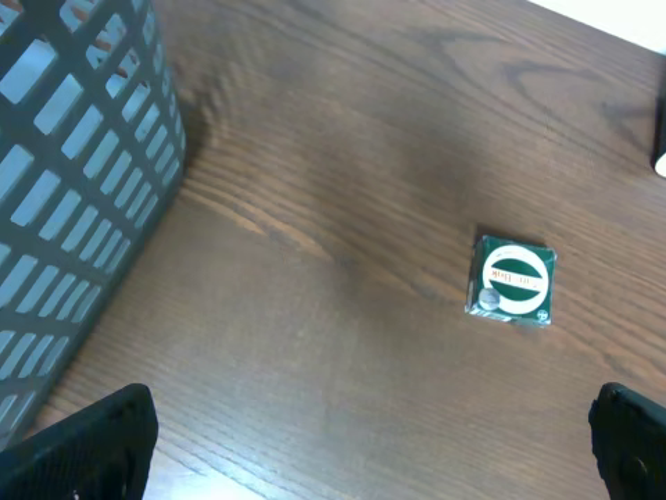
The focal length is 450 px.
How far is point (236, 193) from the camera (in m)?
0.39
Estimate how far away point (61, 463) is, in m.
0.07
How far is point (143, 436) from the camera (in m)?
0.09
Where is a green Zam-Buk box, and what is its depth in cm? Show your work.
Pixel: (512, 265)
Opposite edges: (469, 275), (551, 286)
Size in the image = √((551 − 469)² + (286 − 275)²) = 83 px
True size ≈ 6.7 cm
Distance from the camera = focal length × true size ÷ size in the image = 450 × 6.7 ÷ 83 = 36.3 cm
